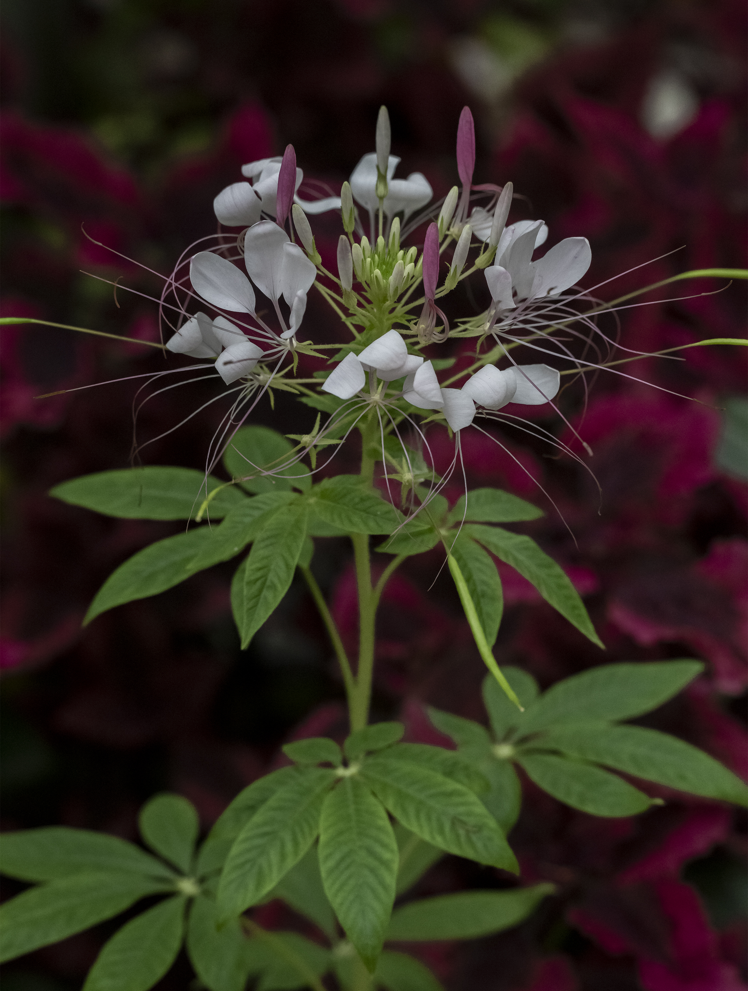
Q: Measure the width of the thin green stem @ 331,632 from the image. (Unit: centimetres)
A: 0.3cm
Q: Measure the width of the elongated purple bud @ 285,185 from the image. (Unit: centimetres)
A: 0.4cm
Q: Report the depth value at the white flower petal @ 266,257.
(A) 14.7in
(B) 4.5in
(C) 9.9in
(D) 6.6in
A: (A)
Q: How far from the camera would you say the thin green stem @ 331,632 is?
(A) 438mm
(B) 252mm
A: (A)
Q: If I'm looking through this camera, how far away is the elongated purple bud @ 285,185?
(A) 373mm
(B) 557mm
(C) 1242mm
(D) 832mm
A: (A)
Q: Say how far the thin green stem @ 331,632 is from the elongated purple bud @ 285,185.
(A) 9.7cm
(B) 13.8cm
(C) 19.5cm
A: (B)
